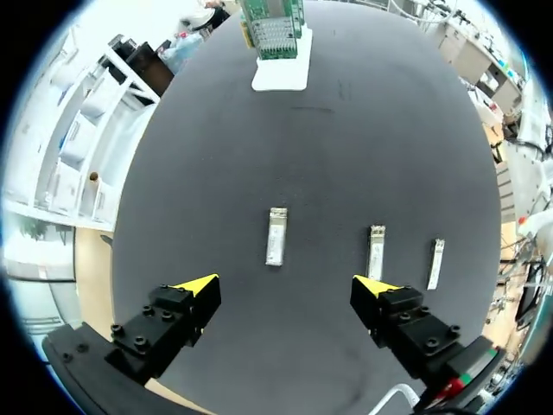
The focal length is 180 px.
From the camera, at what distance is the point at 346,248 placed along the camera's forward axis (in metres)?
0.172

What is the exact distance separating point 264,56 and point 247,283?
0.955ft

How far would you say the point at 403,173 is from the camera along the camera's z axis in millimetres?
178

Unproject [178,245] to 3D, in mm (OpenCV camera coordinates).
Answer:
(-132, 41, 195)

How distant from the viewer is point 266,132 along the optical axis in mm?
207

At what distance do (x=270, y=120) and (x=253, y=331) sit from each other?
0.822ft

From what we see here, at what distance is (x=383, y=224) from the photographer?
17.1cm

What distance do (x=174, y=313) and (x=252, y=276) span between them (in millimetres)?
123

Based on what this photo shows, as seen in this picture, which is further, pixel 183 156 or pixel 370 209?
pixel 183 156

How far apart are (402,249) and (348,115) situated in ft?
0.568

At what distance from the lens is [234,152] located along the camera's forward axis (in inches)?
8.18

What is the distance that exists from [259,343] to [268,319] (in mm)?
35

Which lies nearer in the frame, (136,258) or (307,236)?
(307,236)

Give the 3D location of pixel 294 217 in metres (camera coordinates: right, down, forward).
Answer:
(0.009, 0.006, 0.184)

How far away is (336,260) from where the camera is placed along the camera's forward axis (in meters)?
0.171

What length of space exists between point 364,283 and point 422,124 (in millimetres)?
247

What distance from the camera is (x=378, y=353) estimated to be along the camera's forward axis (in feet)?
0.463

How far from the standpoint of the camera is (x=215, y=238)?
190mm

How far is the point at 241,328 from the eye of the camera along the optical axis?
6.57 inches

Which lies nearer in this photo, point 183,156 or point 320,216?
point 320,216

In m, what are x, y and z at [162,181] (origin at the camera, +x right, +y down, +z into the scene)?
(-0.177, -0.043, 0.216)
